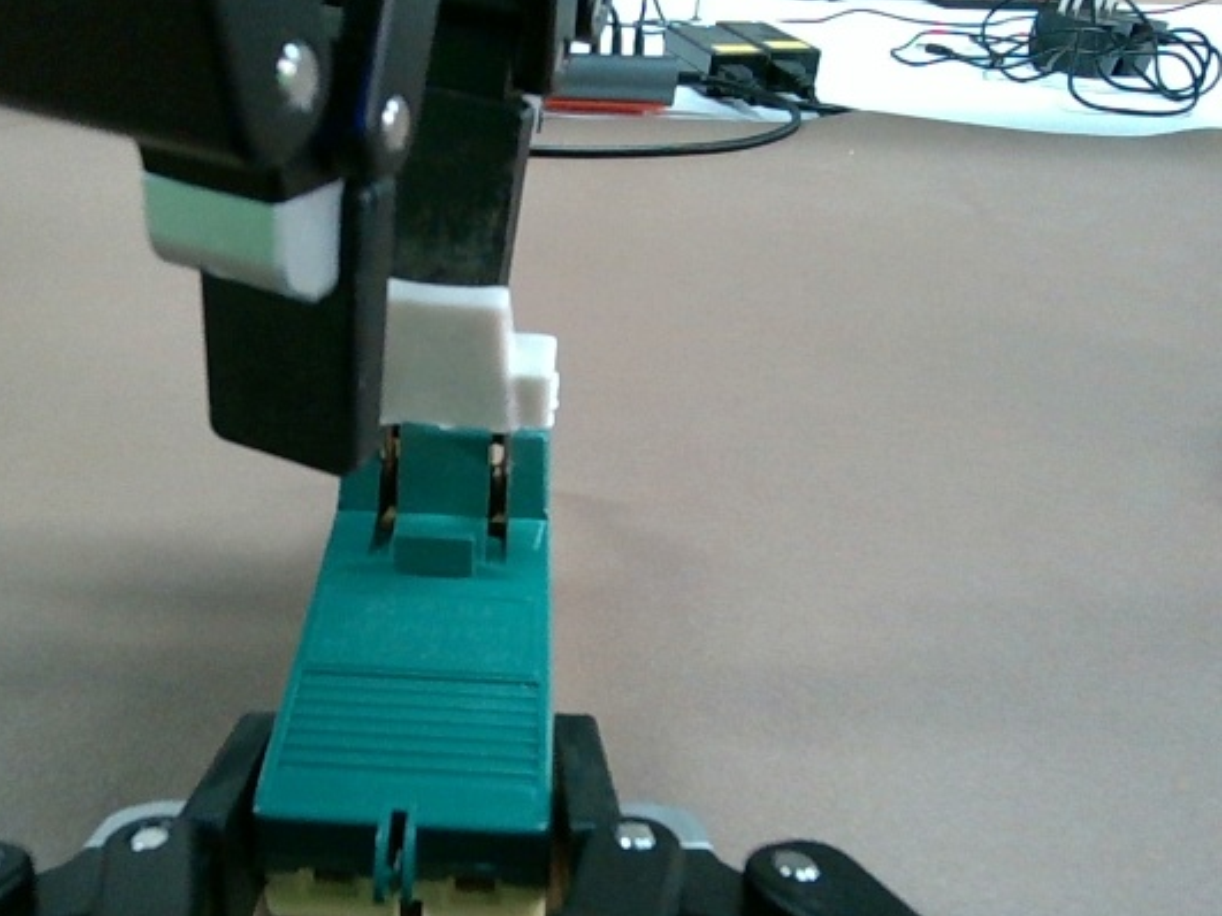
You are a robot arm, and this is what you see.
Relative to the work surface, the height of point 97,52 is 125 mm.
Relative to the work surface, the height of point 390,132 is 114 mm.
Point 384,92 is 119 mm above the work surface.
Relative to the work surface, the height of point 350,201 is 107 mm.
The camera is 141 mm above the work surface.
